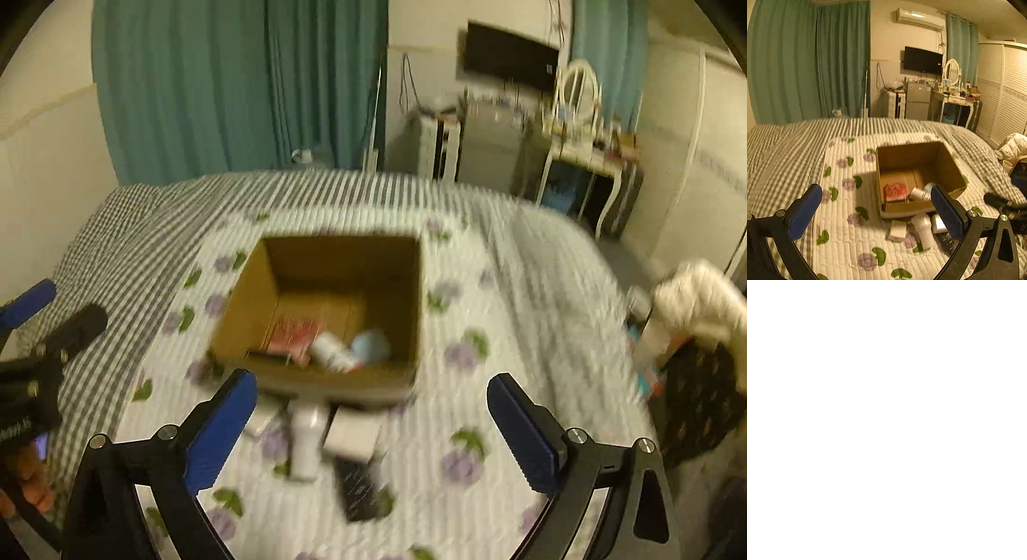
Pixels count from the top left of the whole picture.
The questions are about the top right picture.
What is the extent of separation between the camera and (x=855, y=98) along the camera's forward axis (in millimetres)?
2276

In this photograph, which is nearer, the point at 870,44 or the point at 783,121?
the point at 783,121

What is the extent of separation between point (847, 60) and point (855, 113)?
1.00 metres

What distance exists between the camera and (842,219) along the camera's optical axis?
0.907 ft

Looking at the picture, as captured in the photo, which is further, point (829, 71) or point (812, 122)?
point (829, 71)

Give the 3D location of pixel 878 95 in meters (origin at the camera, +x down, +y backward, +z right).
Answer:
(-0.785, -2.270, -0.138)

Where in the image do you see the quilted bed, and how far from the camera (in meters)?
(842, 215), 0.287 meters

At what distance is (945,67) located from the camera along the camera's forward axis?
2.05 metres

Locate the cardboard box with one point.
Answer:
(916, 155)

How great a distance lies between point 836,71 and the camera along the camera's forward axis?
78.12 inches

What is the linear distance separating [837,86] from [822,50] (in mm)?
773

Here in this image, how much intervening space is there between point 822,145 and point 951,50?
2730 millimetres

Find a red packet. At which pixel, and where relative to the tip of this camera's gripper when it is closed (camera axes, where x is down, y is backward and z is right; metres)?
(896,190), offset (0.111, -0.252, 0.040)

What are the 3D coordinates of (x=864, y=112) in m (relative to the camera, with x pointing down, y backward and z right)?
(-0.495, -2.322, -0.390)

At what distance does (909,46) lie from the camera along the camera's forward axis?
1841 mm

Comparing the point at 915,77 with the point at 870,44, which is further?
the point at 915,77

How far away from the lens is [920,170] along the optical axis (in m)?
0.46

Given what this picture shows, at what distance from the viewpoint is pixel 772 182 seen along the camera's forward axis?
0.849 feet

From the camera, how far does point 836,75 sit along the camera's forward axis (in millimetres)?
2026

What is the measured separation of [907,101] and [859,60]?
3.602 ft
